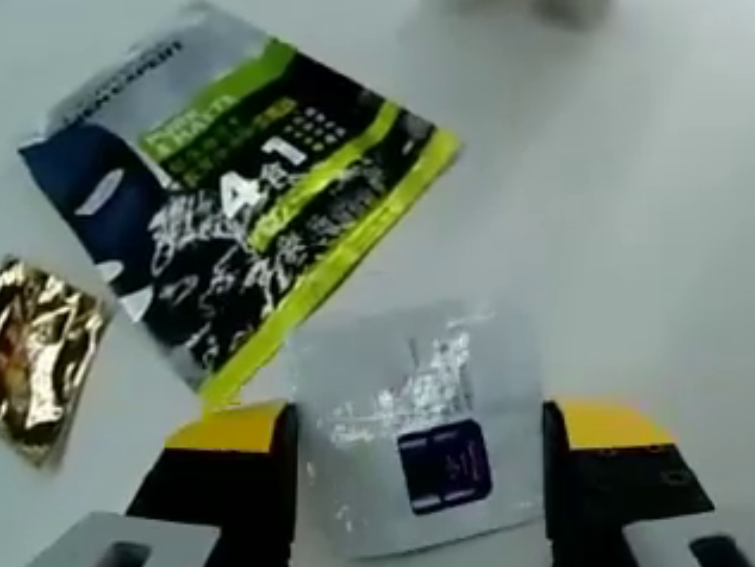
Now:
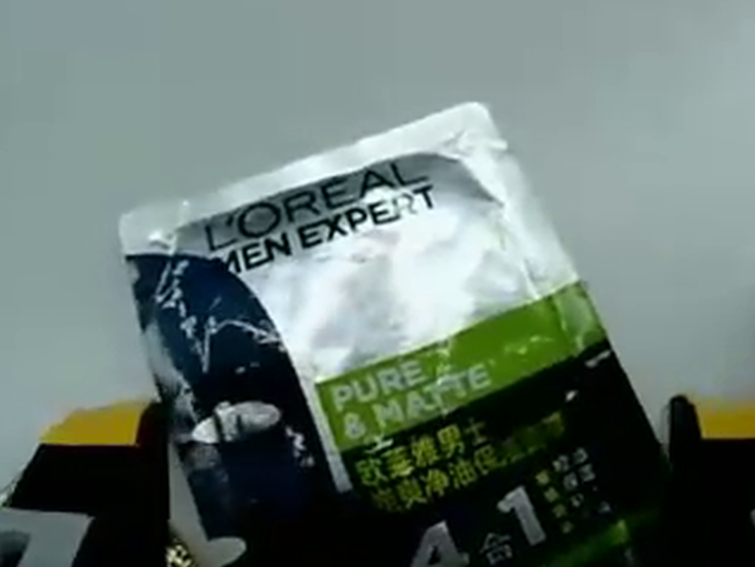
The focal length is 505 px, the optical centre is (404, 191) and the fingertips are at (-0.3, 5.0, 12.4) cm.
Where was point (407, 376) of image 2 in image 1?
[188, 117]
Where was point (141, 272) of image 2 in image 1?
[29, 154]
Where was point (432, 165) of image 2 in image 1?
[176, 35]
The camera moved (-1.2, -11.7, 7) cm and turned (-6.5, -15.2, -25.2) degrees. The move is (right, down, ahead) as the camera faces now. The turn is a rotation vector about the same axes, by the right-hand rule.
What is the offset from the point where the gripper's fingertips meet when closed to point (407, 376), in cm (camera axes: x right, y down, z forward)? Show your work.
Match in image 1: (188, 117)
Lens distortion: significant, but it mostly cancels in the depth
With the camera's turn undone = (188, 117) rotated by (6.5, 15.2, 25.2) degrees = (387, 11)
Parallax in y = 11 - 376 = -365 px
Pixels from centre = 11 - 191 = -180 px
Depth = (focal length * move down - pixels from centre * move ahead) / parallax = (505 * (-11.7) - (-180) * 7) / (-365) = (-5908.5 - (-1260)) / (-365) = -4648.5 / (-365) = 12.7 cm
Right of the camera ~ 0.1 cm
Down from the camera ~ 4.9 cm
From the fingertips = (right, down, depth) - fingertips = (0.1, 4.9, 12.7) - (-0.3, 5.0, 12.4) = (0.4, -0.1, 0.3) cm
Between the fingers? yes
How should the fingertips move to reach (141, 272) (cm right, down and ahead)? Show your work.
Match in image 1: (29, 154)
Lens distortion: too large to triangulate
Depth by eye ~ 13.0 cm
Right of the camera ~ -7.6 cm
Down from the camera ~ 2.3 cm
From the fingertips = (right, down, depth) - fingertips = (-7.6, 2.3, 13.0) - (-0.3, 5.0, 12.4) = (-7.3, -2.7, 0.6) cm
Between the fingers? no
